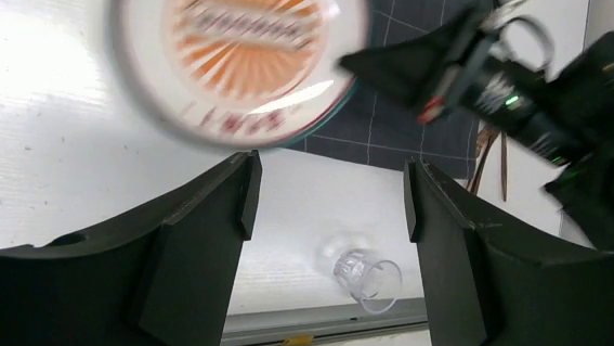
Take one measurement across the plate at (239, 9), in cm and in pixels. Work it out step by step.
Physical span ≈ 19.7 cm
Opposite edges: (110, 18), (369, 18)
Span in pixels = 369 - 110 = 259 px
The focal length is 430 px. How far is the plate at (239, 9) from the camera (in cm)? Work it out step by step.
Distance from the camera = focal length × physical span / span in pixels = 430 × 19.7 / 259 = 32.7 cm
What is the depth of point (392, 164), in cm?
59.3
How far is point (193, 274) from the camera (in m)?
0.10
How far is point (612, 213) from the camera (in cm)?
31.3
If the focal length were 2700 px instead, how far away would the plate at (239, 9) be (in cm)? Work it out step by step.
Distance from the camera = focal length × physical span / span in pixels = 2700 × 19.7 / 259 = 205.4 cm
